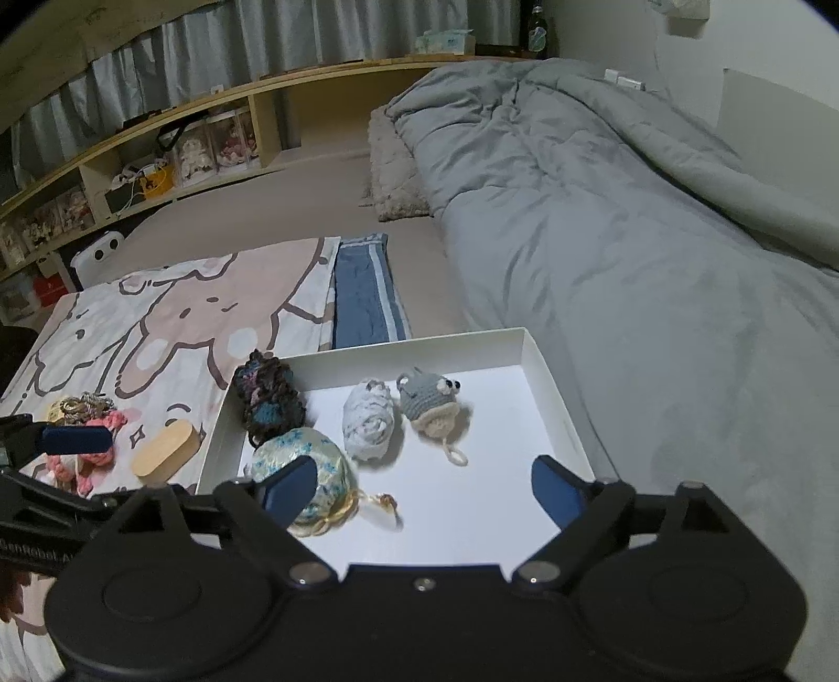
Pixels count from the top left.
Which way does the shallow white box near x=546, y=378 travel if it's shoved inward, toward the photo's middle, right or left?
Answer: left
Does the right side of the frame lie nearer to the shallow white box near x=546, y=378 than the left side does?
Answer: yes
